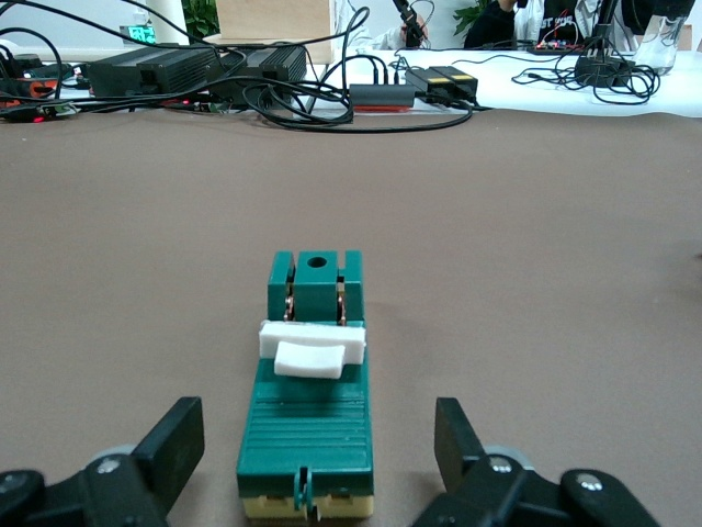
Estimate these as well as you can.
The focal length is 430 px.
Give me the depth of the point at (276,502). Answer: Roughly 14.2 cm from the viewpoint.
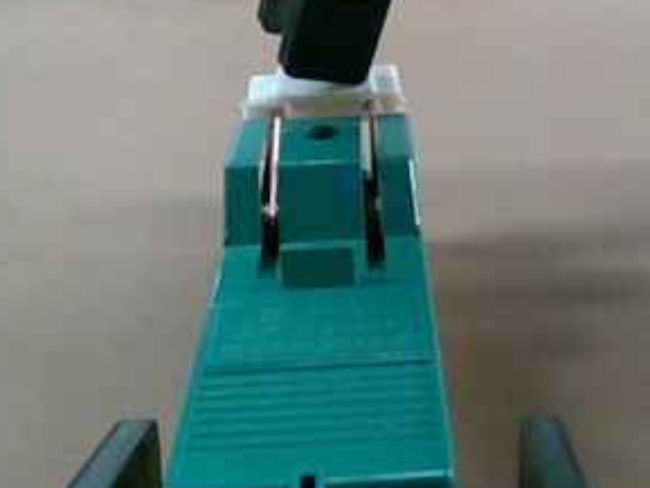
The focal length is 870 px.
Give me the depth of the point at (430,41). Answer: Roughly 42.1 cm from the viewpoint.
